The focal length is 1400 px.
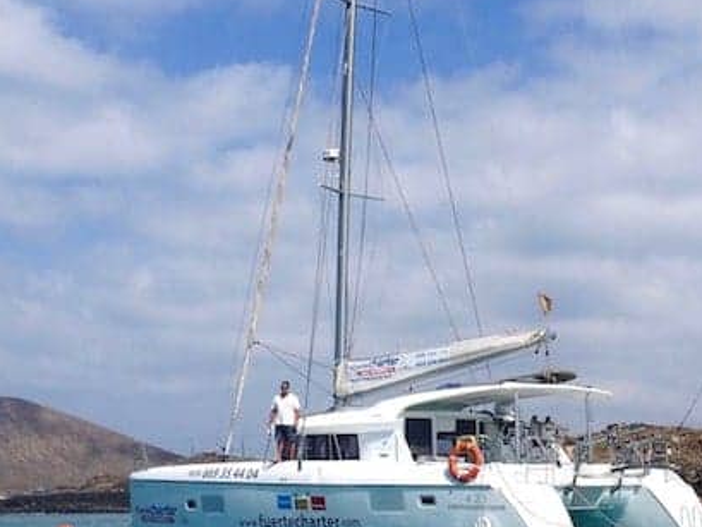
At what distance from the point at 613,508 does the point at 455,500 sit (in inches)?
153

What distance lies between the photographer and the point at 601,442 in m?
26.7

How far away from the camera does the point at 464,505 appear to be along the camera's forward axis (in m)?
23.3

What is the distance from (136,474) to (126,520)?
2469cm

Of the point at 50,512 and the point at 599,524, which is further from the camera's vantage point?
the point at 50,512

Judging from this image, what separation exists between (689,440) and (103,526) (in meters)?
26.0

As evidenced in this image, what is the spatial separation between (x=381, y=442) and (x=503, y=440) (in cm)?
281

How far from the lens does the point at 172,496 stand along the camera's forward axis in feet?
86.2

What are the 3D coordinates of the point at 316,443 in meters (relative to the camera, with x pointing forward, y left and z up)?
(25.29, 0.61, -3.24)

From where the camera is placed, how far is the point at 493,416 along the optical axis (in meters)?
26.4

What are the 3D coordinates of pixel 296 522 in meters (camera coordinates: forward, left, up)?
(24.57, 0.95, -4.53)

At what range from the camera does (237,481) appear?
2519 cm

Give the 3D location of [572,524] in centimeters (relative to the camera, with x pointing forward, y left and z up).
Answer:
(2453, -391, -462)

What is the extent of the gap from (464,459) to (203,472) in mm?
4998

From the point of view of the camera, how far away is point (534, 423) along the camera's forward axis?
87.8 ft

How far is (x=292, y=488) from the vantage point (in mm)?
24556

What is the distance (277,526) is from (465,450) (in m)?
3.70

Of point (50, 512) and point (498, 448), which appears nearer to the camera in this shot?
point (498, 448)

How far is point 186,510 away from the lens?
2601 centimetres

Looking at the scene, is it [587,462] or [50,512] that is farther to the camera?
[50,512]

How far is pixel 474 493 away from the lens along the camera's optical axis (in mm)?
23291
